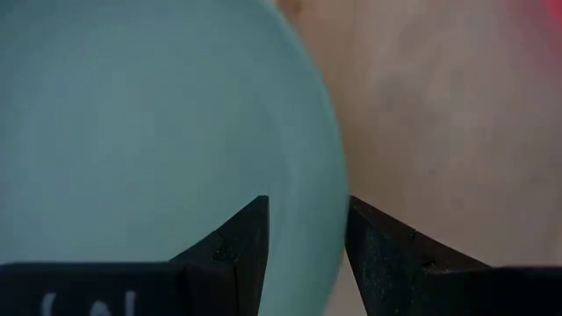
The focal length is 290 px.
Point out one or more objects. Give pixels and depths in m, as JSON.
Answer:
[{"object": "pale mint plate", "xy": [158, 132], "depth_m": 0.142}]

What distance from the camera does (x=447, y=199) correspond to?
13.0 centimetres

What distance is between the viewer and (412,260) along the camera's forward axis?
0.060 metres

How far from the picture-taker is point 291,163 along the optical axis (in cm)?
13.4

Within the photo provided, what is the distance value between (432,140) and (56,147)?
187mm

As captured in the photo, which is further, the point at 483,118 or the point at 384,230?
the point at 483,118

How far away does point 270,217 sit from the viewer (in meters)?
0.137

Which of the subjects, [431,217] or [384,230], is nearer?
[384,230]

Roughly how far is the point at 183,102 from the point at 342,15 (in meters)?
0.085

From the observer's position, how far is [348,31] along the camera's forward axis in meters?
0.129

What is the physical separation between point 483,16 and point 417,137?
5.9 cm

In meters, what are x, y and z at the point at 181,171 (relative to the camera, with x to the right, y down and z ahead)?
(-0.051, 0.005, 0.142)

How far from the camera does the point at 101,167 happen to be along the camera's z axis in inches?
5.74

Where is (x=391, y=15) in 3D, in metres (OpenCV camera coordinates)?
(0.049, -0.066, 0.127)

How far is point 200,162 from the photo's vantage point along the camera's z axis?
0.462 ft

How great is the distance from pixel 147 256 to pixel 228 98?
0.299 ft

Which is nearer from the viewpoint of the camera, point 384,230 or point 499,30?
point 384,230

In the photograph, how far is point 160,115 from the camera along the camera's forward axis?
141 mm
